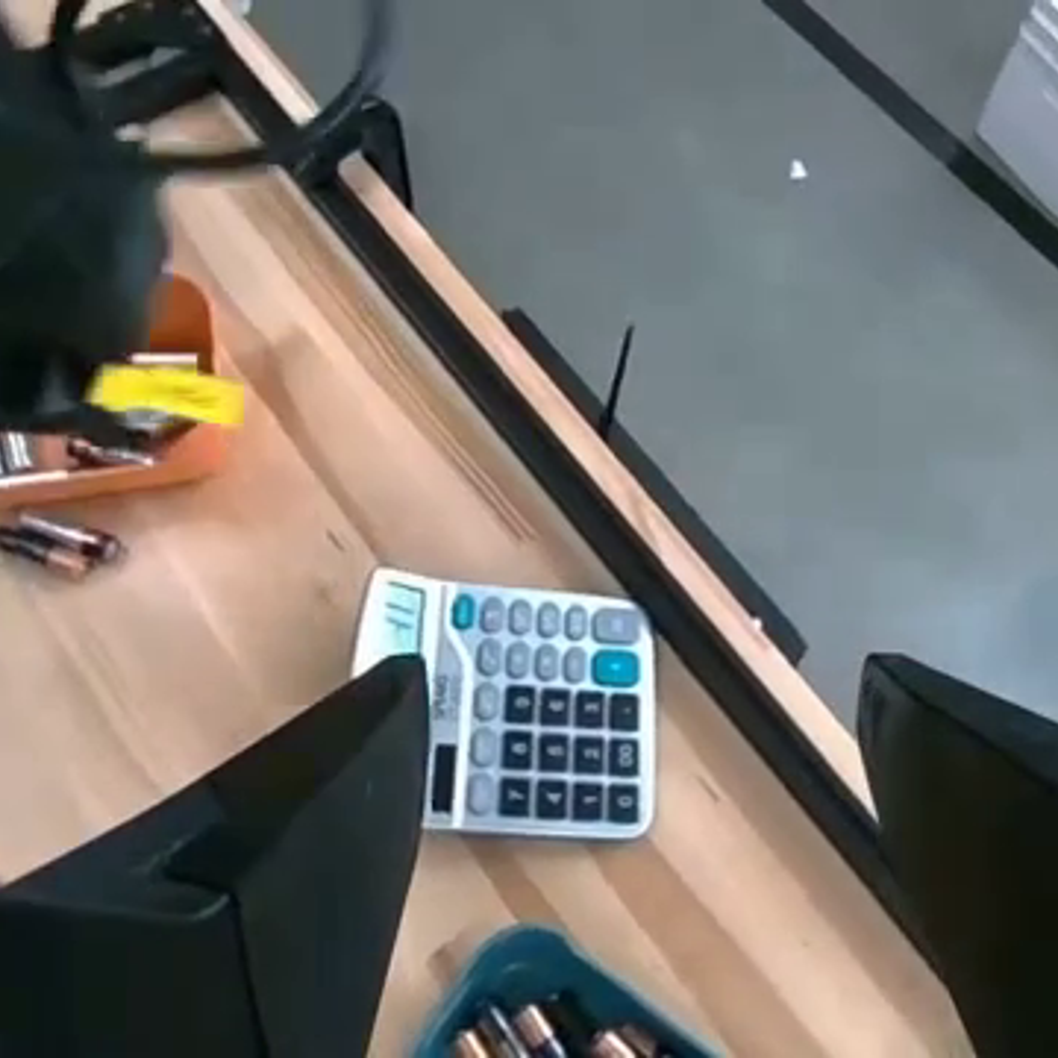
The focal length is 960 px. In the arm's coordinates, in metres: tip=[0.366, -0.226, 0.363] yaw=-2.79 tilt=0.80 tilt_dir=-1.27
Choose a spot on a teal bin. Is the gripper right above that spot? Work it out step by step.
Teal bin: at (527, 968)
Spot straight below the gripper: (548, 913)
Offset right in the picture: about -0.010 m
Offset up in the picture: about -0.024 m
Picture right, in the arm's axes = (cos(yaw), sin(yaw)) = (cos(-2.79), sin(-2.79)) = (-0.939, -0.344)
Picture up, in the arm's axes = (-sin(yaw), cos(yaw)) = (0.344, -0.939)
Move = offset right * picture right + offset up * picture up = -0.010 * (-0.939, -0.344) + (-0.024) * (0.344, -0.939) = (0.001, 0.026) m
New position = tip + move = (0.366, -0.226) + (0.001, 0.026) = (0.367, -0.200) m
Distance to move = sqrt(0.001^2 + 0.026^2) = 0.026 m
Lined up (within 0.02 m)? 0.026 >= 0.02, so no
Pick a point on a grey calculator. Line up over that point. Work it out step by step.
Grey calculator: at (539, 656)
Spot straight below the gripper: (548, 913)
Offset right in the picture: about -0.007 m
Offset up in the picture: about 0.115 m
Picture right, in the arm's axes = (cos(yaw), sin(yaw)) = (cos(-2.79), sin(-2.79)) = (-0.939, -0.344)
Picture up, in the arm's axes = (-sin(yaw), cos(yaw)) = (0.344, -0.939)
Move = offset right * picture right + offset up * picture up = -0.007 * (-0.939, -0.344) + 0.115 * (0.344, -0.939) = (0.046, -0.106) m
New position = tip + move = (0.366, -0.226) + (0.046, -0.106) = (0.412, -0.332) m
Distance to move = sqrt(0.046^2 + (-0.106)^2) = 0.116 m
Lined up to begin with (within 0.02 m)? 0.116 >= 0.02, so no
